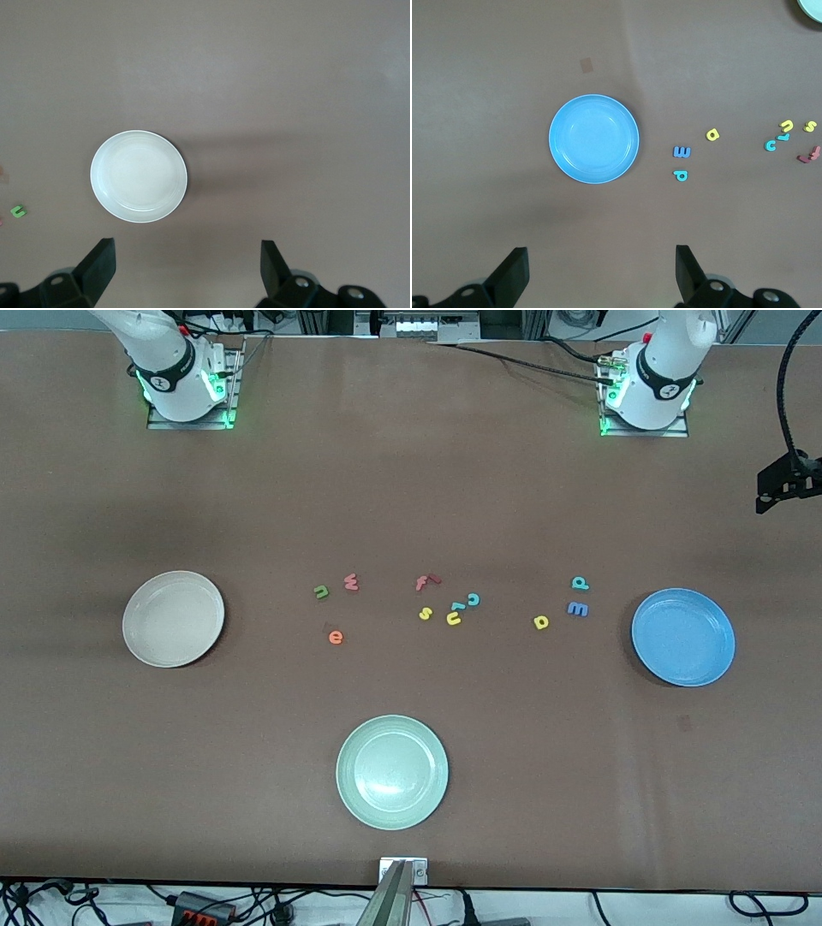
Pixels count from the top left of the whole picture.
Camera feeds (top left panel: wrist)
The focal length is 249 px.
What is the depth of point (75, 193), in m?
0.540
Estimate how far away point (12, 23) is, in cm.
47.0
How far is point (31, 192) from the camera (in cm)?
53.8
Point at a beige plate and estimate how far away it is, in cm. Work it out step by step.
Position in the image: (139, 176)
Endpoints: (104, 142), (172, 210)
Apparent span = √((172 - 104)² + (210 - 142)²) = 96 px
Actual span ≈ 19.8 cm
Depth = focal length × actual span / apparent span = 249 × 19.8 / 96 = 51.4 cm
